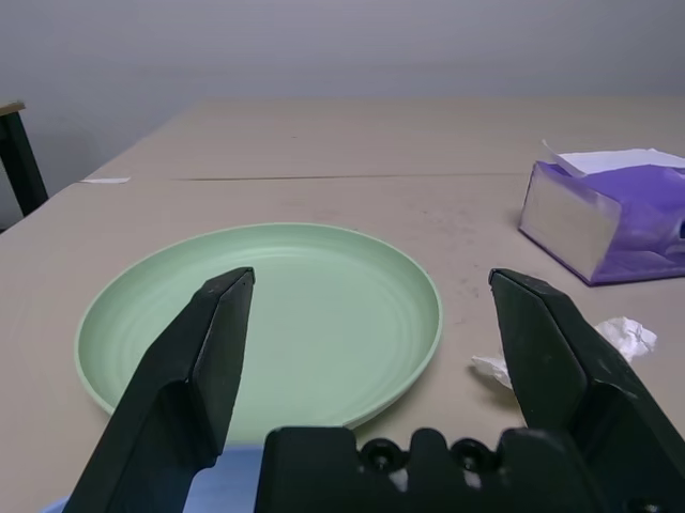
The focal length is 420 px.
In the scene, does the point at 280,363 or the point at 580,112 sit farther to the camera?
the point at 580,112

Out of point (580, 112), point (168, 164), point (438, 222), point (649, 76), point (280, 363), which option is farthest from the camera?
point (649, 76)

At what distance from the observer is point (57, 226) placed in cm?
38.6

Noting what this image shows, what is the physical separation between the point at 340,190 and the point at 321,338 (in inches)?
10.13

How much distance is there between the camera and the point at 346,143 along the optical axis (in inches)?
25.17

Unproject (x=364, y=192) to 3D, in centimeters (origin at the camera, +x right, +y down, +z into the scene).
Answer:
(2.2, -7.0, 45.4)

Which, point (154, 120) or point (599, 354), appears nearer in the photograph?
point (599, 354)

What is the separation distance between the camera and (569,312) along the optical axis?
9.3 cm

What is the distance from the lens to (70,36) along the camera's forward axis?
1.017m

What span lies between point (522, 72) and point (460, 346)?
0.964 meters

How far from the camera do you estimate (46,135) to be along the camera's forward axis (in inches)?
46.72

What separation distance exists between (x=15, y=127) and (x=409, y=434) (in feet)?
2.998

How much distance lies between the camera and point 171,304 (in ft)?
0.850

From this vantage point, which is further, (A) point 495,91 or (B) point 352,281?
(A) point 495,91

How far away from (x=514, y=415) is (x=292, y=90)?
38.86 inches

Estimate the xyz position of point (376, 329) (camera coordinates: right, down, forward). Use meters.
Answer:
(0.018, 0.040, 0.235)

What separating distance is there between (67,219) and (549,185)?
16.92 inches

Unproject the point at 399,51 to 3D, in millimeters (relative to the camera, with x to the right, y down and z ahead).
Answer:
(130, -479, 973)

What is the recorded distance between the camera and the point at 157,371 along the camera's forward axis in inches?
3.12

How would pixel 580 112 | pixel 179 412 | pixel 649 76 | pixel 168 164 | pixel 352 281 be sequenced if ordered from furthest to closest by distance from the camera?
pixel 649 76
pixel 580 112
pixel 168 164
pixel 352 281
pixel 179 412

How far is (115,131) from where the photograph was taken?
3.766ft

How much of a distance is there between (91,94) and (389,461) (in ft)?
4.297

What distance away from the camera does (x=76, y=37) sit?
101.7 centimetres
